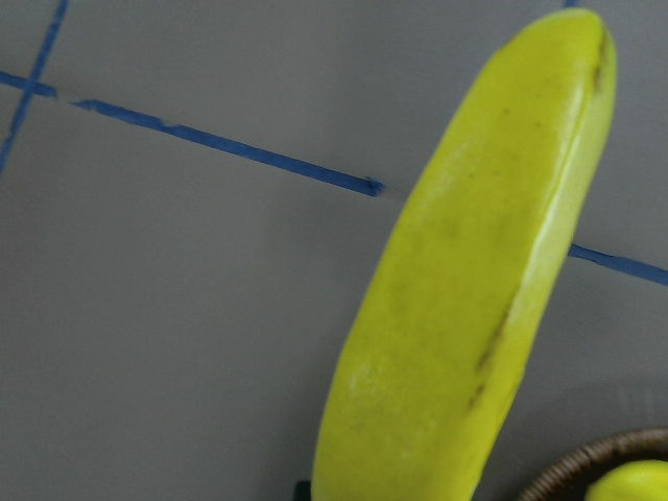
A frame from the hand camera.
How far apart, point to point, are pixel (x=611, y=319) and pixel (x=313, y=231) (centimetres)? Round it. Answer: 21
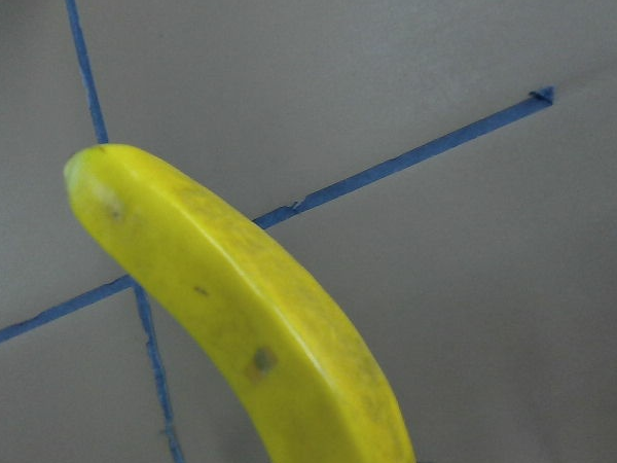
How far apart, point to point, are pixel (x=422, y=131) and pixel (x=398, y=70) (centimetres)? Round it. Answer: 5
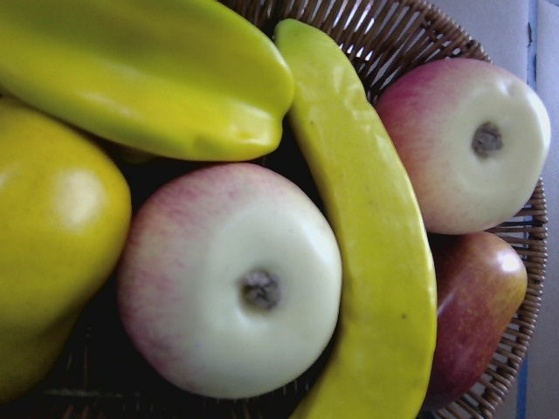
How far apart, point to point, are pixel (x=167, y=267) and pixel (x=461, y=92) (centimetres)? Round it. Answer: 13
